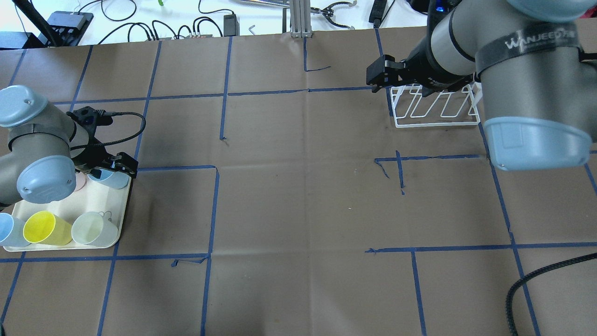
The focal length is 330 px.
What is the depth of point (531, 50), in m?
0.271
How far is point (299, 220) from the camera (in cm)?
82.4
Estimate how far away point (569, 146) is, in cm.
26.5
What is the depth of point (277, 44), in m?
1.065
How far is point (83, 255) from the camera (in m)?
0.811
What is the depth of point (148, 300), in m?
0.761
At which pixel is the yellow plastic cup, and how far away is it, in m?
(42, 227), 0.807 m
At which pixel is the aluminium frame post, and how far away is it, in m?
(300, 10), 0.970 m
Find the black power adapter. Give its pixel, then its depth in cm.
(232, 27), 119.5 cm
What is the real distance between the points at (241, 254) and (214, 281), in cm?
8.6
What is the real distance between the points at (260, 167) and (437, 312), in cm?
54.5
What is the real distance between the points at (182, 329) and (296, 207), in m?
0.379
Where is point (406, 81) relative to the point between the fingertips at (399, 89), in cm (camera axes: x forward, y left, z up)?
-8.6, 1.6, -0.9
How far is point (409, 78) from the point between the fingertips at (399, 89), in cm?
8.9
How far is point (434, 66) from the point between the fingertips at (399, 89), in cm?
16.2
